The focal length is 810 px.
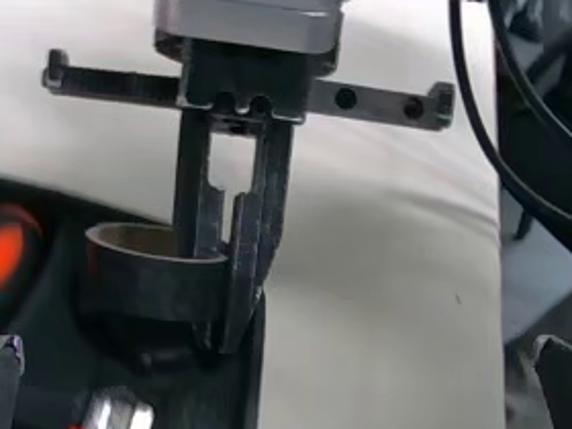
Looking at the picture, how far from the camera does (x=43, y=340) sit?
0.745 ft

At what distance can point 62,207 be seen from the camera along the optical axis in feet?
0.892

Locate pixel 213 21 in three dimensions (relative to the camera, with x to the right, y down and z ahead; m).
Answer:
(-0.018, -0.047, 0.204)

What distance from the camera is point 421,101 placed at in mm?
276

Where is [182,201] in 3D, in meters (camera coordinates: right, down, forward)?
(-0.032, -0.004, 0.246)

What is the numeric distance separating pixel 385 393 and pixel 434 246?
0.304ft

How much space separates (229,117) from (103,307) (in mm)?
67

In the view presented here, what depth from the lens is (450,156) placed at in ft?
1.359

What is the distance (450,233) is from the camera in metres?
0.364

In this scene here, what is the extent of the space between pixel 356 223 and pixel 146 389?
5.86 inches

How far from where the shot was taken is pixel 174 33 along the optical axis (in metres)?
0.213

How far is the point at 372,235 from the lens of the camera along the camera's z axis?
347 mm

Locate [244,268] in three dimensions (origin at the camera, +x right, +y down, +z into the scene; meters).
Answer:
(-0.013, 0.016, 0.237)

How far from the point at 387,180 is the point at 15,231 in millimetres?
184

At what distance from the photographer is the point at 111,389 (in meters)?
0.225

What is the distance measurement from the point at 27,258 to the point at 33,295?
0.061 ft

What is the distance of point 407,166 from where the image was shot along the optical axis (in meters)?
0.397

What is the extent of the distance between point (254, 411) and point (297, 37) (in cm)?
10.4
